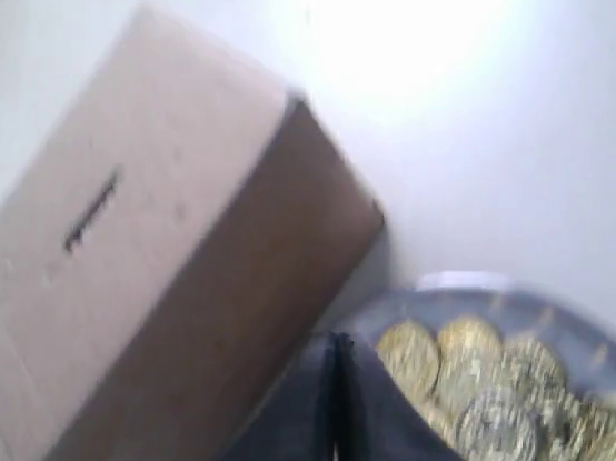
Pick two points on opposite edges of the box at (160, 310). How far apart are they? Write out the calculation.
Real size ≈ 16.5 cm
Endpoints: (6, 202), (269, 386)
Size in pixels = √((269 − 6)² + (386 − 202)²) = 321 px
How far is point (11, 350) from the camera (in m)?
0.241
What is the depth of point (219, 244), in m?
0.220
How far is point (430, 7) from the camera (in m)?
0.341
